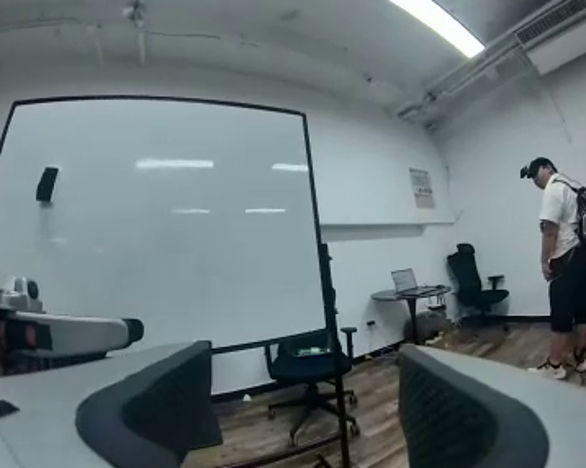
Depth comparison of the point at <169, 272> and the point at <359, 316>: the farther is the point at <359, 316>.
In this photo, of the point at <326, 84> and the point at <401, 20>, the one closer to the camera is the point at <401, 20>.
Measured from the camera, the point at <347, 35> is 2.23 m away.
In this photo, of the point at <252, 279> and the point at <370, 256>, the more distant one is the point at <370, 256>.
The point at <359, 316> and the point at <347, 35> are 3.12 m apart.
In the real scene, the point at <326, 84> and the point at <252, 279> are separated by 2.80 m, point to point.
